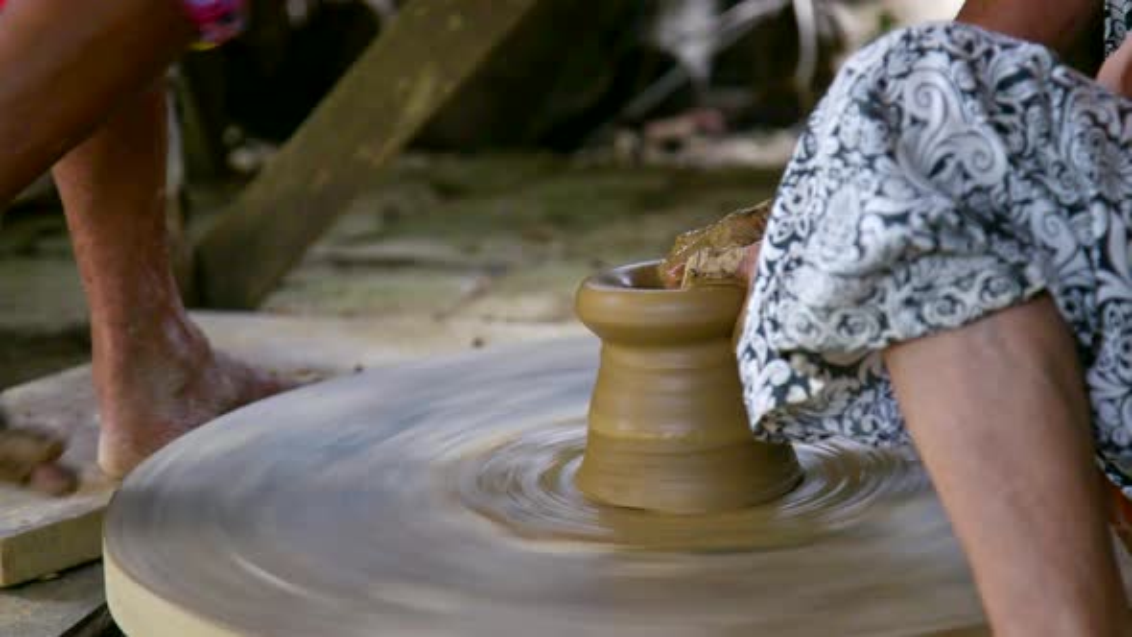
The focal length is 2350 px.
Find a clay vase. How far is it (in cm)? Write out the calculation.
Position in the image: (672, 401)
Endpoints: (624, 267), (710, 511)
Size in pixels = √((710 − 624)² + (511 − 267)²) = 259 px
Physical size ≈ 17.0 cm
Depth = focal length × physical size ÷ size in pixels = 2350 × 17.0 ÷ 259 = 154.2 cm
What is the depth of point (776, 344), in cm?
129.4
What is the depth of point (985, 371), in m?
1.248
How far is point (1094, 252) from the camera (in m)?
1.280
